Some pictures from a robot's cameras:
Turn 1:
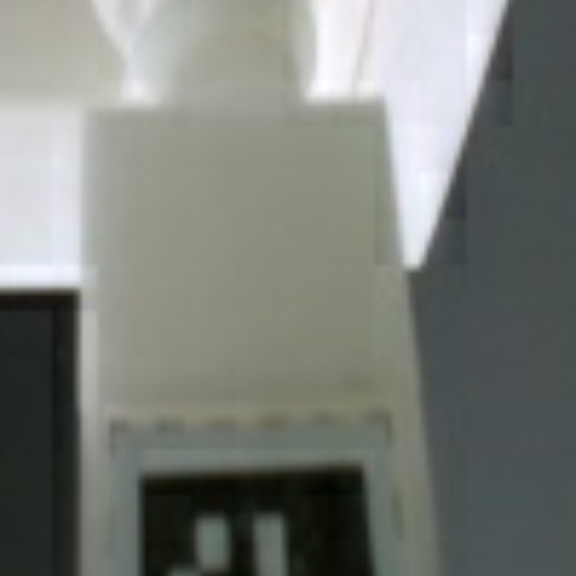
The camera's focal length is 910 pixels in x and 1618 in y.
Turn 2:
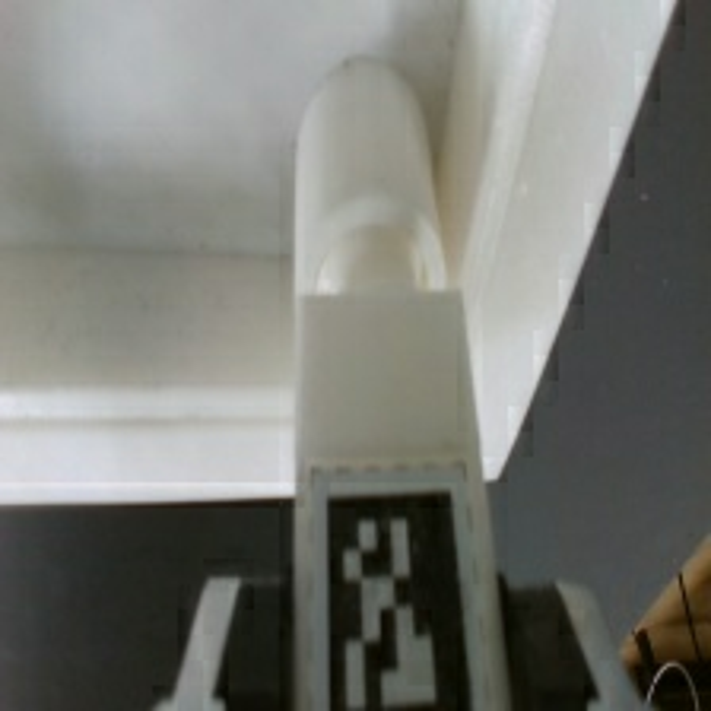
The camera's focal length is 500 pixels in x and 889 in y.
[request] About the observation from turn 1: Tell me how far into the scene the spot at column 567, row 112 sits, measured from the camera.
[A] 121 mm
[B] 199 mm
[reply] B
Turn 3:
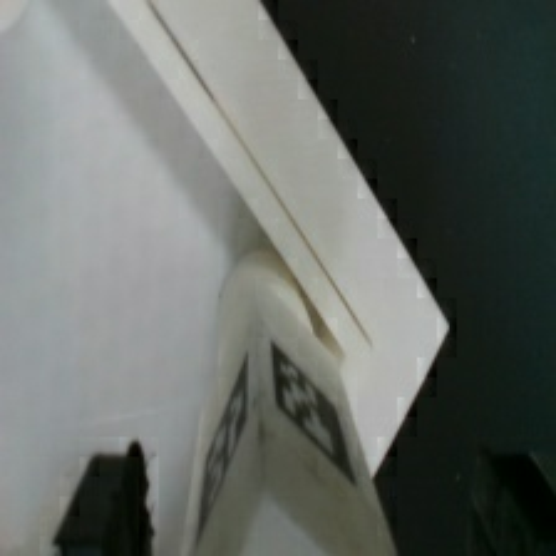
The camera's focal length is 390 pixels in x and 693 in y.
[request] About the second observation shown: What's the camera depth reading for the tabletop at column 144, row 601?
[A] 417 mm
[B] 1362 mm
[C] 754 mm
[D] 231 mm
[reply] D
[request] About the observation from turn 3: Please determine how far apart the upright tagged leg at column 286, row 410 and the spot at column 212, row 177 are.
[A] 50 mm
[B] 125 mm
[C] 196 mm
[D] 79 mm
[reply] D
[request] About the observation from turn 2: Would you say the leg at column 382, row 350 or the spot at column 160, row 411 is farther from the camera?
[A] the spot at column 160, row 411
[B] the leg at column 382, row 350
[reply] A
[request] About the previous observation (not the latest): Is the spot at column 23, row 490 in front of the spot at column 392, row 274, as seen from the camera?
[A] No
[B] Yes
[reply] A
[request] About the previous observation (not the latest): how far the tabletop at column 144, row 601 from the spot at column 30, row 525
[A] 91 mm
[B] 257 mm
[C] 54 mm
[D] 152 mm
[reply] C
